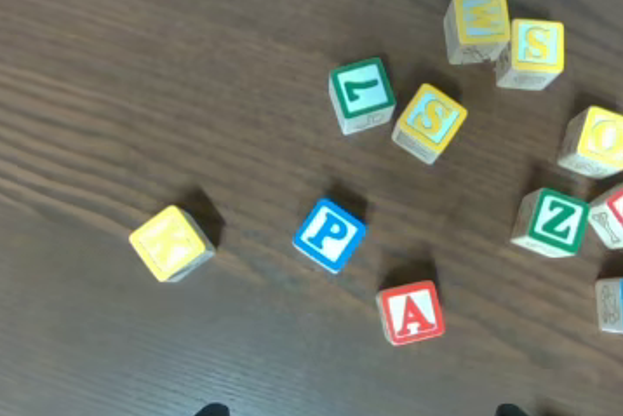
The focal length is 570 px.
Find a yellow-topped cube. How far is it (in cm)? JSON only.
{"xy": [531, 61], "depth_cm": 31.9}
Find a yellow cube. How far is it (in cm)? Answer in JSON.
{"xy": [171, 244], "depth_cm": 29.9}
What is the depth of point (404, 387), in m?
0.327
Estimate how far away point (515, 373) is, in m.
0.331
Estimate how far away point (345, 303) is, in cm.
33.0
